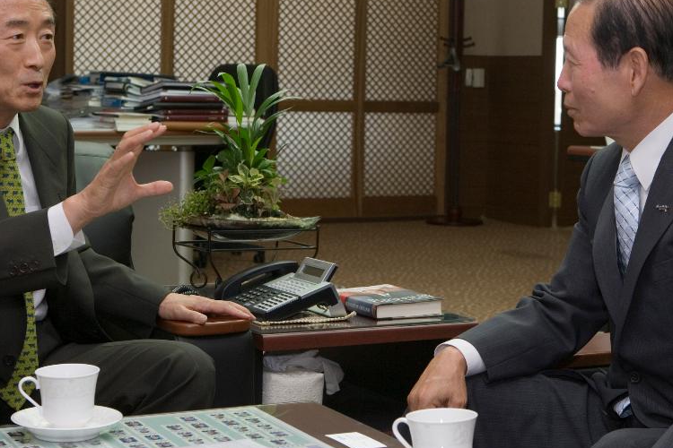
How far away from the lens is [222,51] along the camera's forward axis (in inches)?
342

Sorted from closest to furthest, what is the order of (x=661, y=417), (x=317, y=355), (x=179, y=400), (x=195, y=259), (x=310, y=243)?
(x=661, y=417) → (x=179, y=400) → (x=317, y=355) → (x=195, y=259) → (x=310, y=243)

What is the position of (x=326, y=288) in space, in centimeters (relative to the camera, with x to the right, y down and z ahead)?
(-2, 16, 286)

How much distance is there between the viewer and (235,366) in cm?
272

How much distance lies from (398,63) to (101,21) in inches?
93.5

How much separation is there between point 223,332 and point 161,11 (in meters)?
6.11

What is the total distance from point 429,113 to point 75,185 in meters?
6.83

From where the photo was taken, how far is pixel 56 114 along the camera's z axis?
286 centimetres

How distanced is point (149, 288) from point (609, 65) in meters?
1.18

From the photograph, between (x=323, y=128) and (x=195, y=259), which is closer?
(x=195, y=259)

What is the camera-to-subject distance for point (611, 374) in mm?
2306

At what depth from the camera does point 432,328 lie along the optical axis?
2.91m

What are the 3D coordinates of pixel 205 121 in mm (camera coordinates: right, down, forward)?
(-593, -463, 5352)

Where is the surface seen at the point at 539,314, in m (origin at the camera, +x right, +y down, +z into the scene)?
(0.41, 0.18, 2.40)

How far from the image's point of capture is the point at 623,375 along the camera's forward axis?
7.42ft

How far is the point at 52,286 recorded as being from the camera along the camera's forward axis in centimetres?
247

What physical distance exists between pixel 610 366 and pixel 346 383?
3.35 ft

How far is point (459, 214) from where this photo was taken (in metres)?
9.38

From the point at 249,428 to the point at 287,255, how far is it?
207 inches

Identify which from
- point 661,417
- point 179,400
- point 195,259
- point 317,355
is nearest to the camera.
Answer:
point 661,417

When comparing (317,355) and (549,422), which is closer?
(549,422)

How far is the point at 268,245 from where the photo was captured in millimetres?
3576

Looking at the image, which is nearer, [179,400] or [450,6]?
[179,400]
